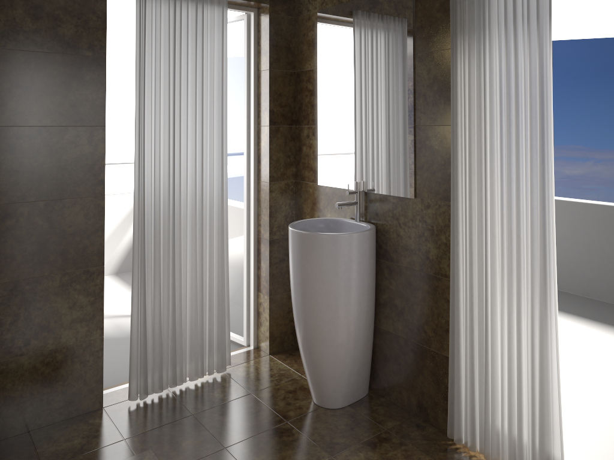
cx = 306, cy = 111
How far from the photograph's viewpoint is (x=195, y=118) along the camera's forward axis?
9.57ft

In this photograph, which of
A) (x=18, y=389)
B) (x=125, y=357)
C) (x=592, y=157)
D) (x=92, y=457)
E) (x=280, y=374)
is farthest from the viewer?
(x=592, y=157)

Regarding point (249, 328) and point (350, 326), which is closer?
point (350, 326)

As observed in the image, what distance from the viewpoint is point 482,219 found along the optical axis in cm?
222

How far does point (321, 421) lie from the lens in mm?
2494

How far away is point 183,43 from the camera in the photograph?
2.91 meters

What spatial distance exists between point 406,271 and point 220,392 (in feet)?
3.95

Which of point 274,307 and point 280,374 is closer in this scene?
point 280,374

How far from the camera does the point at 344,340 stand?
99.7 inches

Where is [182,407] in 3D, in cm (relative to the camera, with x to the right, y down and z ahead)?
(-63, 150, 262)

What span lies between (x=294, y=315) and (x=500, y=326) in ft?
3.31

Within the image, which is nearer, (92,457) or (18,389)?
(92,457)

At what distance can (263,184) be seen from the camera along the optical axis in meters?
3.31

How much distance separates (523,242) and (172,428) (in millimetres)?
1823

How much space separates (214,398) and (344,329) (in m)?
0.82

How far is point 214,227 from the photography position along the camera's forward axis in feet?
9.86

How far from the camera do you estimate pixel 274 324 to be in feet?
10.7

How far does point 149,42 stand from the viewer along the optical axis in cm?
278

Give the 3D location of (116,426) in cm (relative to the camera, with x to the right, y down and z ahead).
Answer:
(-91, 150, 246)

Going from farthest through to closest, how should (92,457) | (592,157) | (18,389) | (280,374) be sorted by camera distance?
(592,157)
(280,374)
(18,389)
(92,457)

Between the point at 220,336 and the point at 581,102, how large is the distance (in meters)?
14.7

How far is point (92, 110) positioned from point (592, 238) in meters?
4.04

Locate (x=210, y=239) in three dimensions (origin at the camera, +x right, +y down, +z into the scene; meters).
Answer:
(-0.55, 0.74, 2.95)
